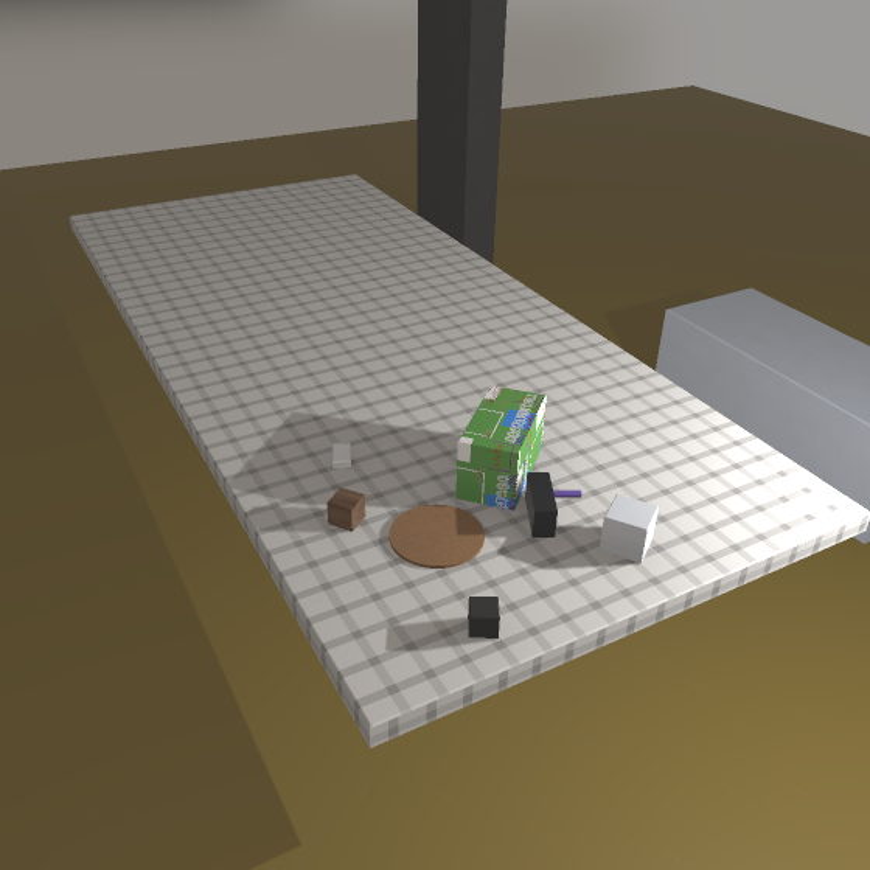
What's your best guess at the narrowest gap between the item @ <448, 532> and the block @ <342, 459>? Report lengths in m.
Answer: 0.110
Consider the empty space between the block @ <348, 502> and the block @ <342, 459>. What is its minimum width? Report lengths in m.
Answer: 0.078
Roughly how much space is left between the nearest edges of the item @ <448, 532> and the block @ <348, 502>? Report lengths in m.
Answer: 0.035
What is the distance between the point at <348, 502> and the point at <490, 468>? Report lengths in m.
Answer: 0.161
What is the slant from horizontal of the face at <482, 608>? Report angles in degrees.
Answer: 1
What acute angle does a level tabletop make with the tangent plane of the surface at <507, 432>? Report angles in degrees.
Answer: 0
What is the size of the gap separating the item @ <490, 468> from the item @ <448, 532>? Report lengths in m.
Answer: 0.019
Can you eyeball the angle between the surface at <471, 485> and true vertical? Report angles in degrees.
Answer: 0
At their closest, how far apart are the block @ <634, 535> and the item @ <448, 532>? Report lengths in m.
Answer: 0.123
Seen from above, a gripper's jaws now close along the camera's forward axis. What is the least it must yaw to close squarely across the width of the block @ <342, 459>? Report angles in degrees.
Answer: 85
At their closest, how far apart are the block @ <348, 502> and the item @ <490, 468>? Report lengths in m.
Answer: 0.107
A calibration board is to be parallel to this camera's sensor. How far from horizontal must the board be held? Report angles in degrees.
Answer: 57
